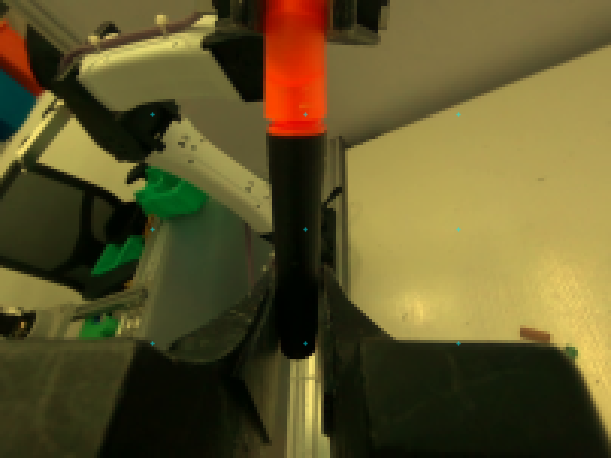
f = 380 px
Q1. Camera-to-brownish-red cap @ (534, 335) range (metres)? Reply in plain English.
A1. Roughly 0.440 metres.

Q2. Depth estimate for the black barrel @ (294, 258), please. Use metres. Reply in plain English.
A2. It's about 0.111 metres away.

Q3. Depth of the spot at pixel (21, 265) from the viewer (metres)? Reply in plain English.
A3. About 1.202 metres.

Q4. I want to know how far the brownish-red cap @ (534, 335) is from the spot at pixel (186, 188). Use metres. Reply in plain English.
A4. Approximately 0.782 metres.

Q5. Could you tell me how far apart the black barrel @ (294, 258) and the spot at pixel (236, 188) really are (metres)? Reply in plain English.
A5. Roughly 0.417 metres in a straight line.

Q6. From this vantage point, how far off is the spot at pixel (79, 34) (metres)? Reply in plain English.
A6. I'd estimate 0.659 metres.

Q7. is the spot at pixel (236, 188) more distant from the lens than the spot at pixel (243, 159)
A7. No.

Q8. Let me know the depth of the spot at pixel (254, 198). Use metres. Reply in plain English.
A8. It's 0.527 metres away.

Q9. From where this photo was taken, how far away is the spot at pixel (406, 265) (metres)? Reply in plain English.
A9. The depth is 0.583 metres.

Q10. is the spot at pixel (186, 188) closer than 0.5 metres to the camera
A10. No.

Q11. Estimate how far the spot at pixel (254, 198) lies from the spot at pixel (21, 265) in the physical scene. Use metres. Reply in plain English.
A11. 1.107 metres

